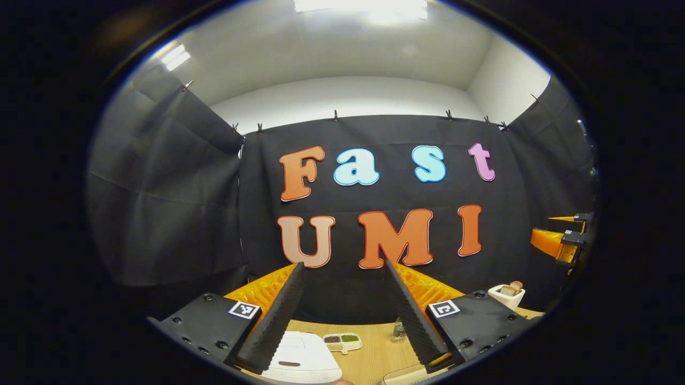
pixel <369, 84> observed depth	1.529 metres
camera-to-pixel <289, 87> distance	1.568 metres
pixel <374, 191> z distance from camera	0.849 metres
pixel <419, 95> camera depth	1.492 metres
